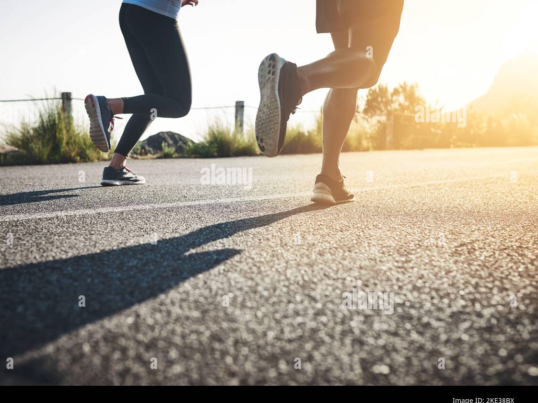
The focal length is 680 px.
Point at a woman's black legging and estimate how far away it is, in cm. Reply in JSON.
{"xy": [153, 71], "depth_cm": 317.3}
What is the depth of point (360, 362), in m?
1.97
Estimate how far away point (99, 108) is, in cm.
297.9
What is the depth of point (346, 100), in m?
2.81
